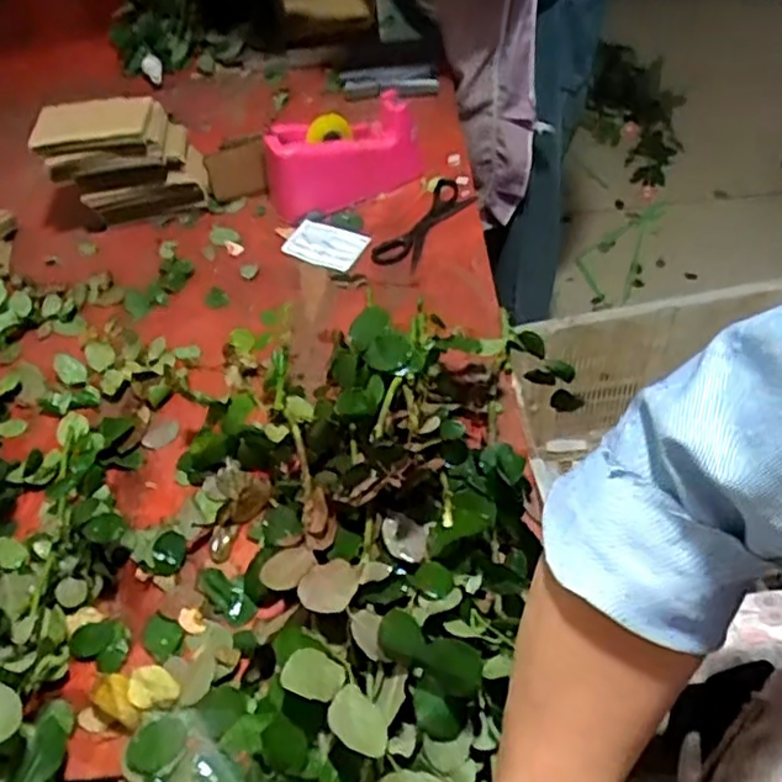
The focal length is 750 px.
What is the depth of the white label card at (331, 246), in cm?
94.1
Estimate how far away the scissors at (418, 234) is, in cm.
94.0
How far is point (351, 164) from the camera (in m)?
0.944
